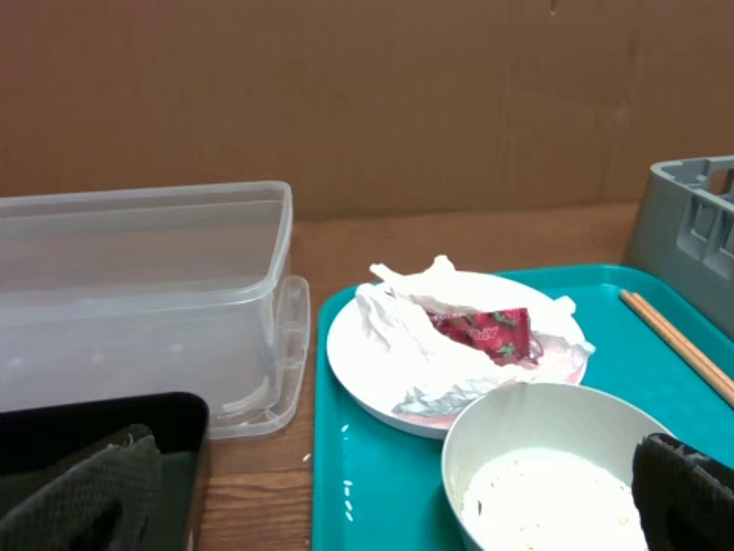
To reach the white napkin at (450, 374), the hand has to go right.
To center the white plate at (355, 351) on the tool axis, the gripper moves 3 cm left and 14 cm down.
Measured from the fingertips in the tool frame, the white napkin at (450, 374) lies 3 cm right, 11 cm down and 17 cm forward.
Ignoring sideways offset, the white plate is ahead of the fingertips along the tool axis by 23 cm.
